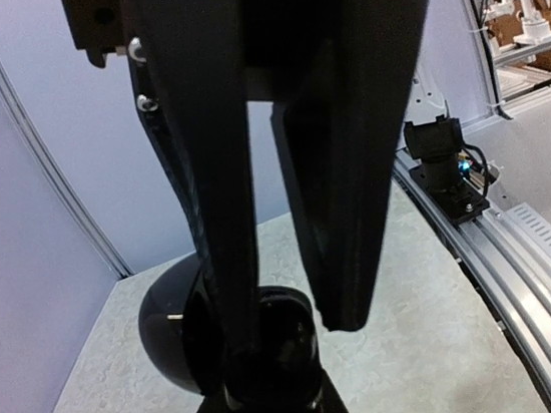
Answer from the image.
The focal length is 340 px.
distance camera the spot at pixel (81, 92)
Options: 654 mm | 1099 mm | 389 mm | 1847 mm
654 mm
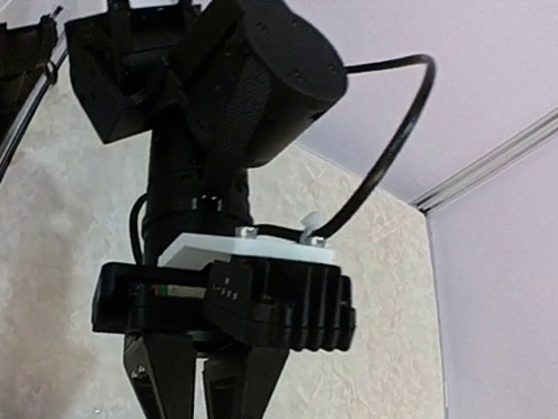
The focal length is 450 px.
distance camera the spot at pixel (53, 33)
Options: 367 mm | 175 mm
367 mm
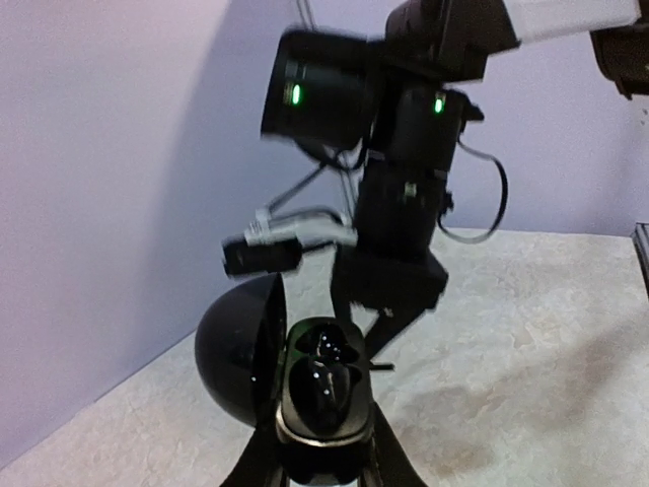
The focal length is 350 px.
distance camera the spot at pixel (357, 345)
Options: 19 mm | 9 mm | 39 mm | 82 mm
82 mm
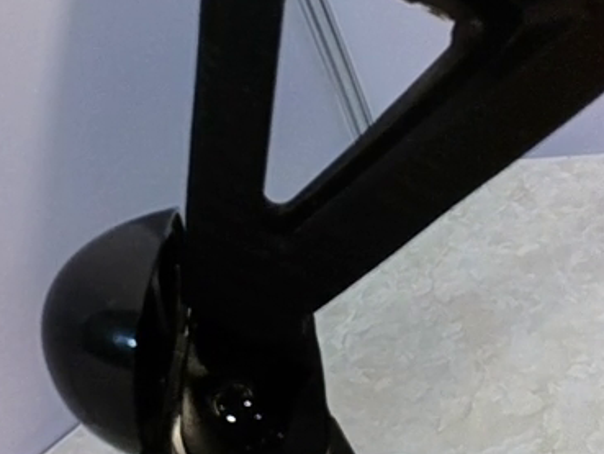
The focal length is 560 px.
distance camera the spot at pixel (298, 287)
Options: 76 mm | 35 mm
76 mm
